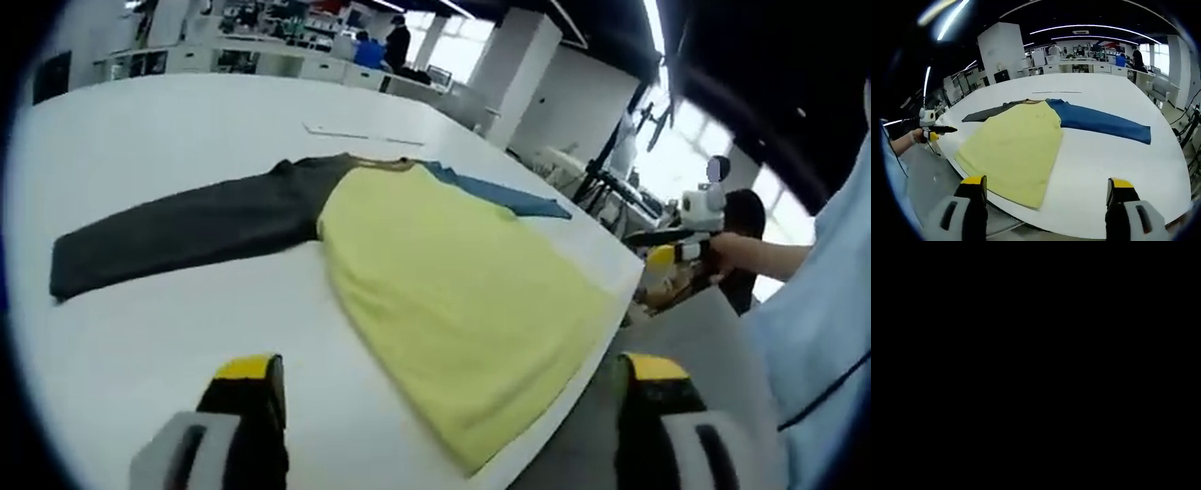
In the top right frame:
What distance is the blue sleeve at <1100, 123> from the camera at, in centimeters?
29.3 cm.

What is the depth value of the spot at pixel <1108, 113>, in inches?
13.1 in.

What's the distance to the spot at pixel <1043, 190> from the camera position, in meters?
0.178 m.

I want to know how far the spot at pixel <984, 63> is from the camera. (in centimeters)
244.3 cm.

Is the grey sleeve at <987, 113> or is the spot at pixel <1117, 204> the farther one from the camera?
The grey sleeve at <987, 113>.

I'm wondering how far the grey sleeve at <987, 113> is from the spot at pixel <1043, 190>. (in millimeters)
513 mm.

